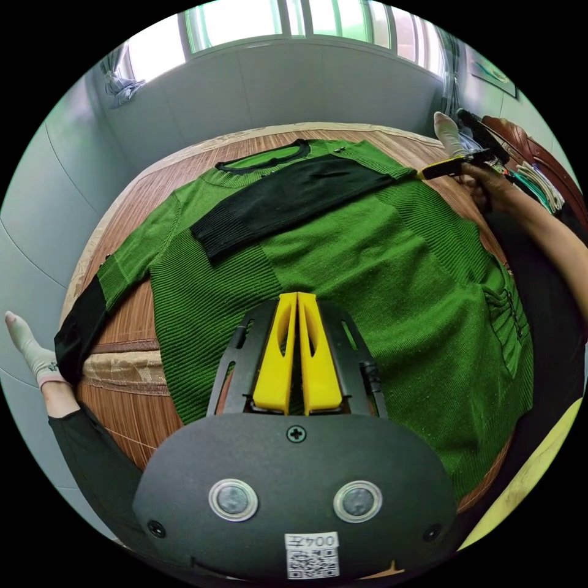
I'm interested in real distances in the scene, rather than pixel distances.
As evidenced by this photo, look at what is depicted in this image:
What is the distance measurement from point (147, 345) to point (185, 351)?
76 millimetres

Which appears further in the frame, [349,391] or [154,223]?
[154,223]

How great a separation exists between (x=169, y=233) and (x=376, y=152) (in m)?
0.51

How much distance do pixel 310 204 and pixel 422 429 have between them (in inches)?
12.29

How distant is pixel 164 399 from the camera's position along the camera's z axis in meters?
0.14

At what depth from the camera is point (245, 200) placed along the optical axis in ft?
0.82

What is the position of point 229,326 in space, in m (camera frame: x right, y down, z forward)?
(-0.068, 0.028, 0.168)

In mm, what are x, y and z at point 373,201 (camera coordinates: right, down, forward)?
(128, -160, 241)

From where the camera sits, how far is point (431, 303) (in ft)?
0.53

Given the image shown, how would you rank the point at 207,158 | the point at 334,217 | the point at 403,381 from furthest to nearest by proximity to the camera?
the point at 207,158 > the point at 334,217 > the point at 403,381

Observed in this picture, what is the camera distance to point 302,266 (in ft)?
0.64

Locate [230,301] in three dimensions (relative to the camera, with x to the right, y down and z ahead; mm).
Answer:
(-72, 3, 180)

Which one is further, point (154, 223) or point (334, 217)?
point (154, 223)

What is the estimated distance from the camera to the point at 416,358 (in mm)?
134

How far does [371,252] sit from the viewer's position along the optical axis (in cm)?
19.8

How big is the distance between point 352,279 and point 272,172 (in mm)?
286

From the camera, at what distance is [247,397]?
6.2 cm

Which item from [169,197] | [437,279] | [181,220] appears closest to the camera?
[437,279]

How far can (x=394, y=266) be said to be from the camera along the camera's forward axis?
18.6cm

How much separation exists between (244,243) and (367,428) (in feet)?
0.74

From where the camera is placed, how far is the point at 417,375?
130mm

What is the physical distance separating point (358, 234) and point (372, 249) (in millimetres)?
29

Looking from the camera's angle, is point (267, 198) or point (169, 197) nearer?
point (267, 198)
